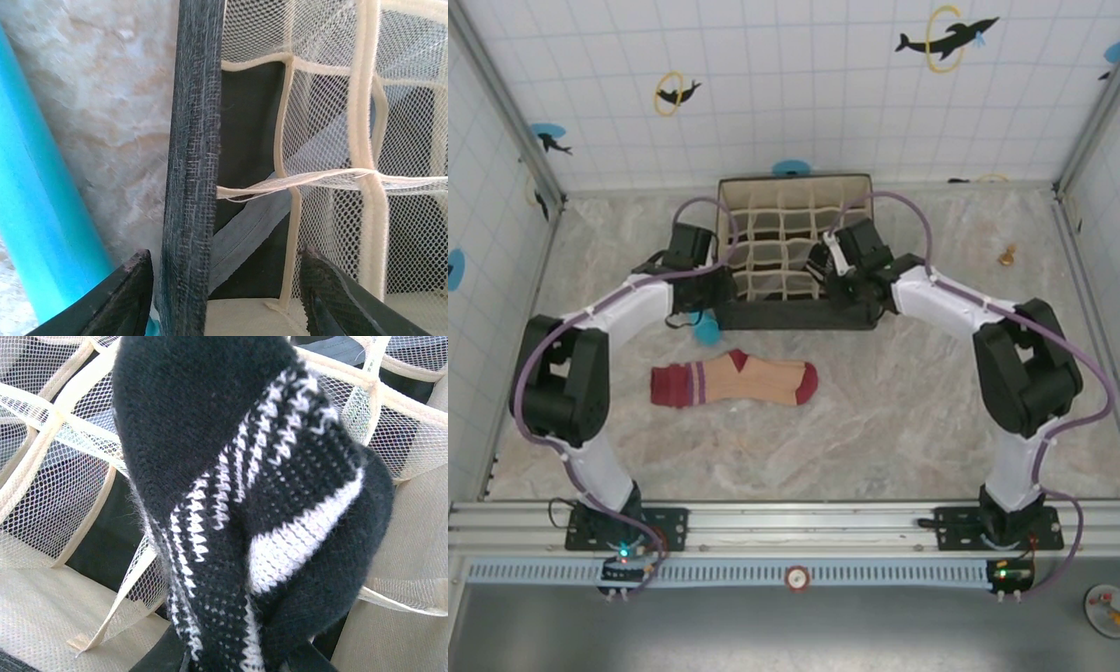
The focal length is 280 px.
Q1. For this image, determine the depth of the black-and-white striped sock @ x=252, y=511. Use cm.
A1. 5.8 centimetres

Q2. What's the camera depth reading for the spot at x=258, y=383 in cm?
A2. 5.3 centimetres

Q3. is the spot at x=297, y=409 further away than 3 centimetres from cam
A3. Yes

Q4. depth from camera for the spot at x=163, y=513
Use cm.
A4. 6.1 centimetres

